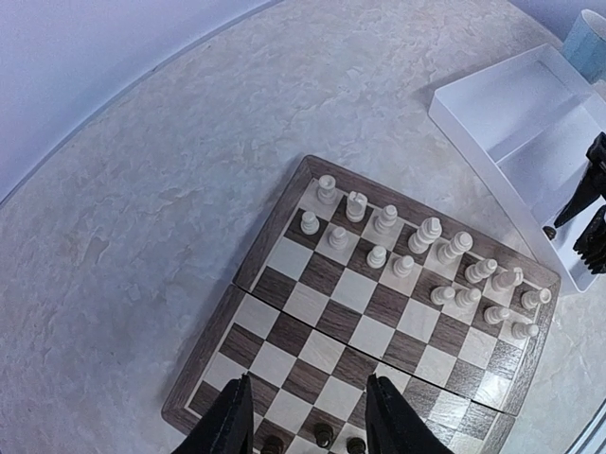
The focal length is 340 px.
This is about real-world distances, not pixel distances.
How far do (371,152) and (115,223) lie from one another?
0.975 feet

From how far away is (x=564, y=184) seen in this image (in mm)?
315

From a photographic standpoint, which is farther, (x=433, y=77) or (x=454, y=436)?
(x=433, y=77)

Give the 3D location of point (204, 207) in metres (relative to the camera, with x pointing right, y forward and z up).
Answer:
(-0.103, 0.339, 0.021)

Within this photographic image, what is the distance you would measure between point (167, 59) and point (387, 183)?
0.381m

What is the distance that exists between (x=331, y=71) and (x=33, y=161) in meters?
0.471

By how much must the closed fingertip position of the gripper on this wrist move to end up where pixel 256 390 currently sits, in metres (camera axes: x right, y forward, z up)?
(-0.041, 0.160, -0.084)

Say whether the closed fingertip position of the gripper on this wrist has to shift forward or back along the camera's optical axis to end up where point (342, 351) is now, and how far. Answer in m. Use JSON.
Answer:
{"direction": "forward", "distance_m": 0.165}

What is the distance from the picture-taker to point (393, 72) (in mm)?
383

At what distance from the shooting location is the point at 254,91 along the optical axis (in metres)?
0.387

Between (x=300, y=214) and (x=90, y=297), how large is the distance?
0.252 metres

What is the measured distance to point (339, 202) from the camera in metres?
0.303

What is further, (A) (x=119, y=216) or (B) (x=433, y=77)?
(B) (x=433, y=77)

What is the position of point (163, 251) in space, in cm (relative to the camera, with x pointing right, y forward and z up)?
(-14.6, 32.7, -2.4)

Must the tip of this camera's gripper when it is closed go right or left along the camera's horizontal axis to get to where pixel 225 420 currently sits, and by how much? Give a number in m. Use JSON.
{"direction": "left", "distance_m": 0.020}

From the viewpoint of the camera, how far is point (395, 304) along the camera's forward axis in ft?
0.882

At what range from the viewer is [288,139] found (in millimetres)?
359

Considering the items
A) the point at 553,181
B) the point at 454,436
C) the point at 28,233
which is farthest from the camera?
the point at 28,233

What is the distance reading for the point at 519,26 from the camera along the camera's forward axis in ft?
1.364

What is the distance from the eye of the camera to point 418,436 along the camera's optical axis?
59 millimetres

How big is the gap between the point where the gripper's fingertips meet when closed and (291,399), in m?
0.180

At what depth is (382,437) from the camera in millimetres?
73

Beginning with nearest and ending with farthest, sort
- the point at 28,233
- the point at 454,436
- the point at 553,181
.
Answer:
the point at 454,436 < the point at 553,181 < the point at 28,233

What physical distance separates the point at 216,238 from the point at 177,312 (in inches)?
3.29

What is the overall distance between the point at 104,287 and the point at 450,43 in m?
0.548

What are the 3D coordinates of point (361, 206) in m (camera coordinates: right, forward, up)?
(0.046, 0.267, 0.017)

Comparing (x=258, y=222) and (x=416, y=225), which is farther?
(x=258, y=222)
